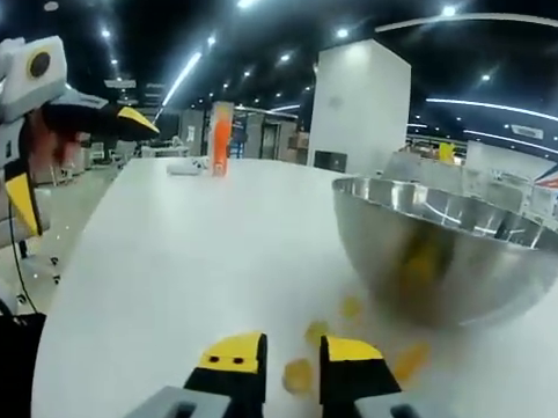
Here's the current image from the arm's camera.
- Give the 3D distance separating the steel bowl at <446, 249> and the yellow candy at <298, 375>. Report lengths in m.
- Roughly 0.093 m
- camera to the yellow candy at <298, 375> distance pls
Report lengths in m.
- Roughly 0.103 m
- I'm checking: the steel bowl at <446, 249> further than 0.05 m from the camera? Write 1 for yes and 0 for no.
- 1
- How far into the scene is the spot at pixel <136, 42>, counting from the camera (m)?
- Roughly 3.117 m
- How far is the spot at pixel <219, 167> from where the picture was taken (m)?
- Roughly 0.762 m
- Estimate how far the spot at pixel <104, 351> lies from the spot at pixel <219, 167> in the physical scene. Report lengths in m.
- Roughly 0.709 m
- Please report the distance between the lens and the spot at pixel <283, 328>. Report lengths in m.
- Roughly 0.141 m
